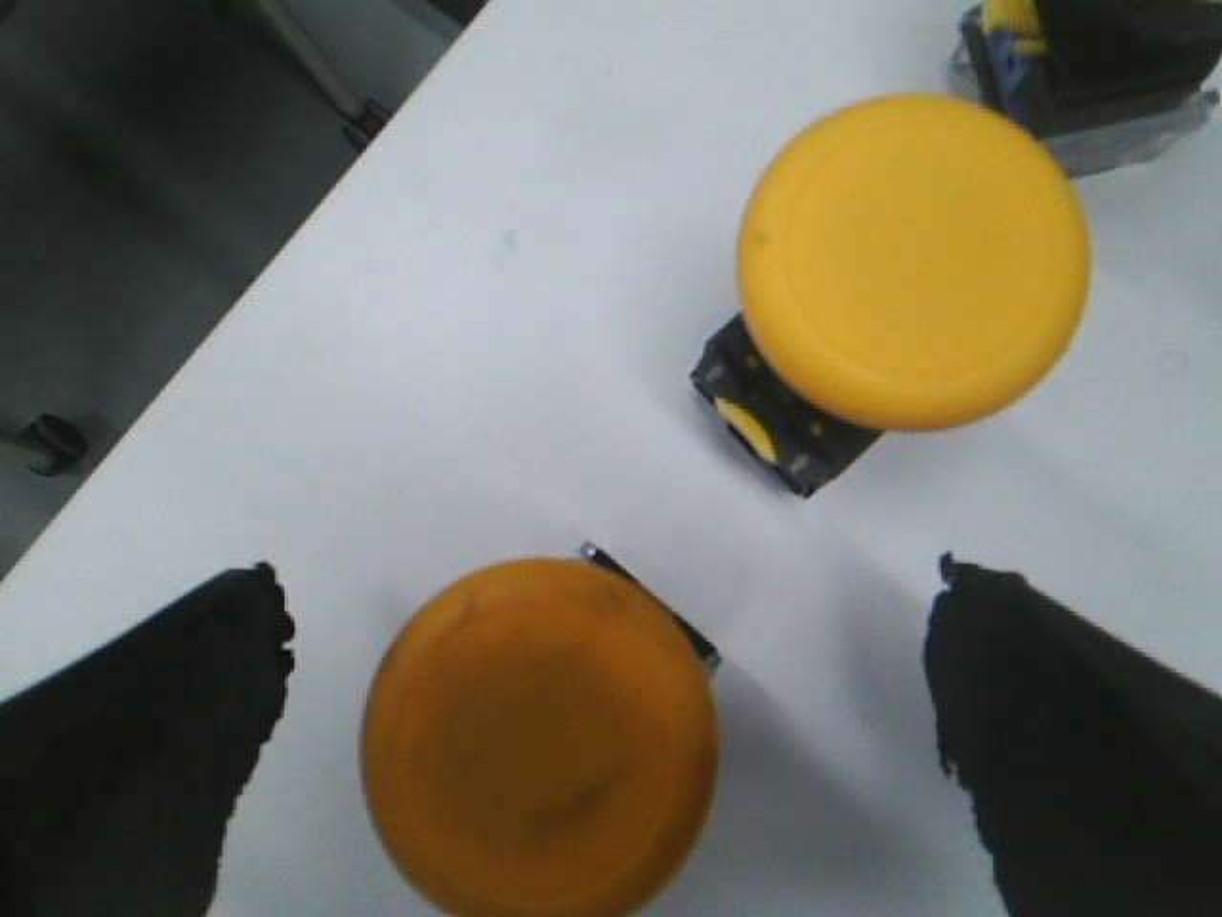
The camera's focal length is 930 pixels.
the yellow button at (913, 247)_width: 1.5 inches
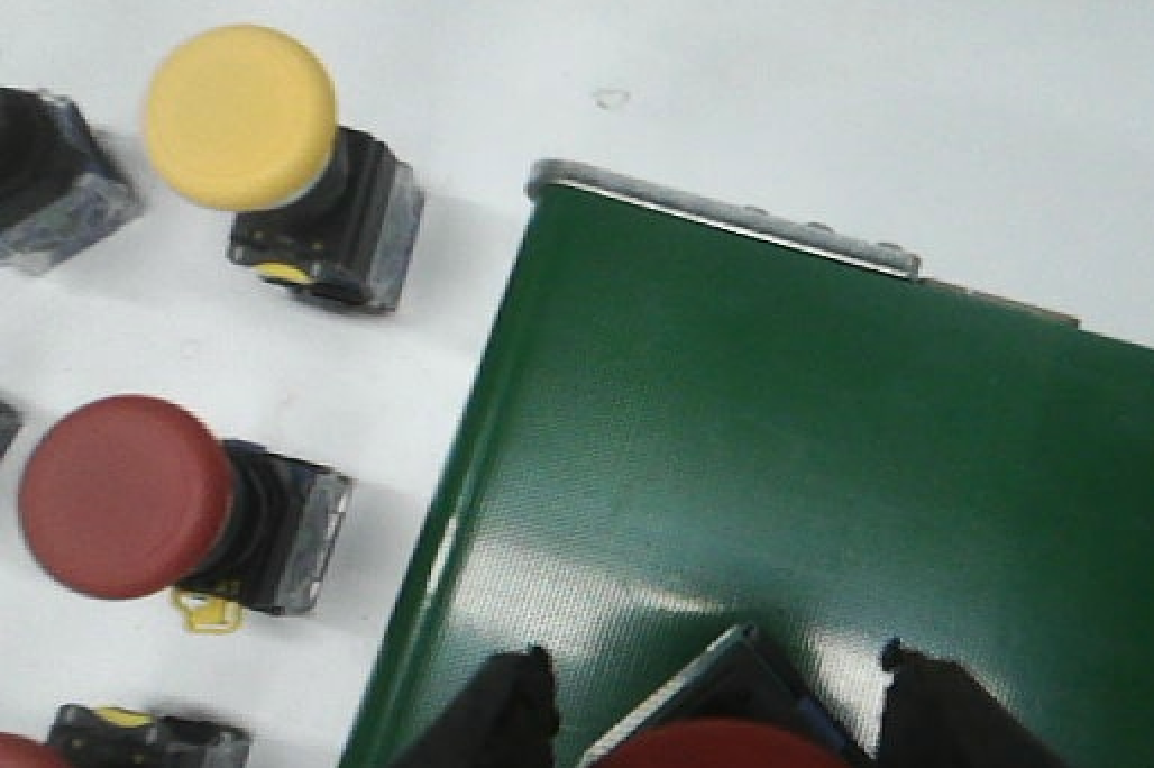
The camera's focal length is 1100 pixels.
the red button at (126, 486)_width: 1.5 inches
